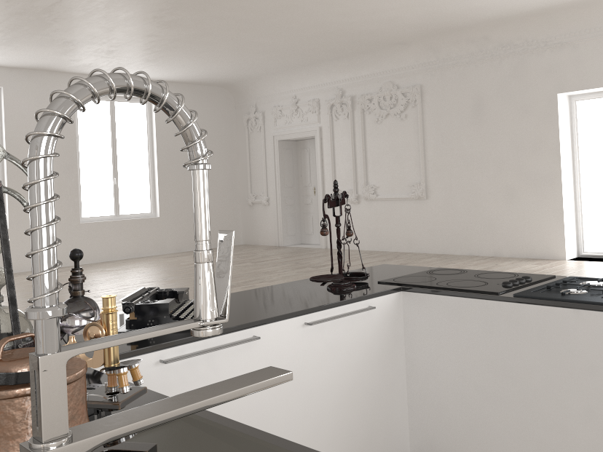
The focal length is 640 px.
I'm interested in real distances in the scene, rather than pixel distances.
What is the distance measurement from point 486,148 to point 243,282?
4.67m

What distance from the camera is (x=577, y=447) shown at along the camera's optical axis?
7.61ft

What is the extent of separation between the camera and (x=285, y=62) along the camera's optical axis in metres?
12.6

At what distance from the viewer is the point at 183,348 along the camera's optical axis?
2087 mm

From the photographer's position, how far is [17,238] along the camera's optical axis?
12.3 meters

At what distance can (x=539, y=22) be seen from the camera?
31.7 feet

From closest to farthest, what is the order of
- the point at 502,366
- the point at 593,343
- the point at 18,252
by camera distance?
the point at 593,343
the point at 502,366
the point at 18,252

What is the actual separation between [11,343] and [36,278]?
124 centimetres

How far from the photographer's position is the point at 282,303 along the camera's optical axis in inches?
103

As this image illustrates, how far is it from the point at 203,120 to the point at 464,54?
6.59m

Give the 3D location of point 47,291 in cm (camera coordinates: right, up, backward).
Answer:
(-20, -5, -54)

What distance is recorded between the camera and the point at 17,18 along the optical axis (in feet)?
28.7

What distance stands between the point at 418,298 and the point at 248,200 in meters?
12.8

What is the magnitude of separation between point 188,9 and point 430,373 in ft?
23.4

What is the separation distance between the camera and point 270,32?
10067 mm

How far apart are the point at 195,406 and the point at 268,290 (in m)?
2.31

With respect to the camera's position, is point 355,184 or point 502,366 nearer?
point 502,366

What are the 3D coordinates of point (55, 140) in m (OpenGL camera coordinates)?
(-0.20, 0.07, -0.54)

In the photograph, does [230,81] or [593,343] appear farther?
[230,81]

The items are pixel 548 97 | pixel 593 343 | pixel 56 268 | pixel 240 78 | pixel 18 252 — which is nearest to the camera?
pixel 56 268

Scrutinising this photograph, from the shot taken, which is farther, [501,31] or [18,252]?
[18,252]

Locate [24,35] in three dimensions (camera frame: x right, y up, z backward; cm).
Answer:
(-417, 287, -967)

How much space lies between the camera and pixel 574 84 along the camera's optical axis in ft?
31.3
